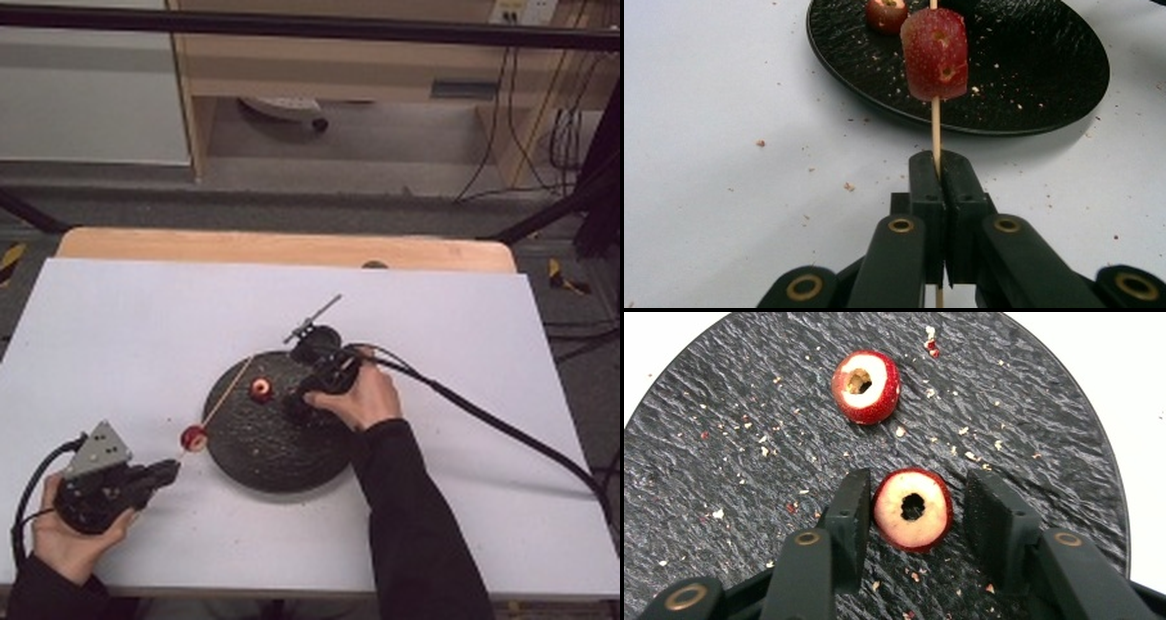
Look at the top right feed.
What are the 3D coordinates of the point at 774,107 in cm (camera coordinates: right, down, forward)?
(-7.0, -2.7, 18.2)

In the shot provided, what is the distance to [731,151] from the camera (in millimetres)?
161

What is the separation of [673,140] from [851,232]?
0.108 meters

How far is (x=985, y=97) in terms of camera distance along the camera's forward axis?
0.611 ft

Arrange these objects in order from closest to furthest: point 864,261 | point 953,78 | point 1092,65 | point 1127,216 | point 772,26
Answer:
point 864,261
point 953,78
point 1127,216
point 1092,65
point 772,26

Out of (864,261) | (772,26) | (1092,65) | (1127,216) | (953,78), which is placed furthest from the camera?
(772,26)

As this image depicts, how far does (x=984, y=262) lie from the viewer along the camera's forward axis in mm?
71

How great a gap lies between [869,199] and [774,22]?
0.167 metres

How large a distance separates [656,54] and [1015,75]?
23.6cm

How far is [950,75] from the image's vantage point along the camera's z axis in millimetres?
81

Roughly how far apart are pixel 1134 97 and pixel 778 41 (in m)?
0.262

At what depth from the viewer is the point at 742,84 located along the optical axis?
0.628 ft

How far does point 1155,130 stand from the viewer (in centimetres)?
19.9

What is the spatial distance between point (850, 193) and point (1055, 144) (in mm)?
127

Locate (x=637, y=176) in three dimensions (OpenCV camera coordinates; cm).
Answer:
(-12.2, 1.1, 14.8)

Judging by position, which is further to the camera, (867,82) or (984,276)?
(867,82)

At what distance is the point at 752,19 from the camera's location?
0.233m

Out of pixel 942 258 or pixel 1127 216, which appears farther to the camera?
pixel 1127 216

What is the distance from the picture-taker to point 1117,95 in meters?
0.218

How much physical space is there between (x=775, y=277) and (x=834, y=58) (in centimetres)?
12.1

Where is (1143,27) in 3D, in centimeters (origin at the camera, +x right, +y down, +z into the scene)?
(24.0, -12.2, 28.5)

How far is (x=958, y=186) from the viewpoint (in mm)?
82

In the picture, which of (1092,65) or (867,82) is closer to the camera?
(867,82)
